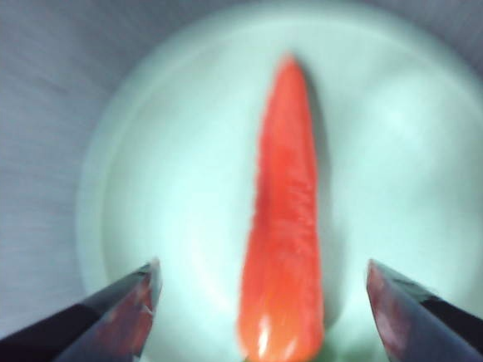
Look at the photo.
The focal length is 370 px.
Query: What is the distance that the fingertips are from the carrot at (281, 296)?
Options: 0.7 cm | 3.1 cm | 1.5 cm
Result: 3.1 cm
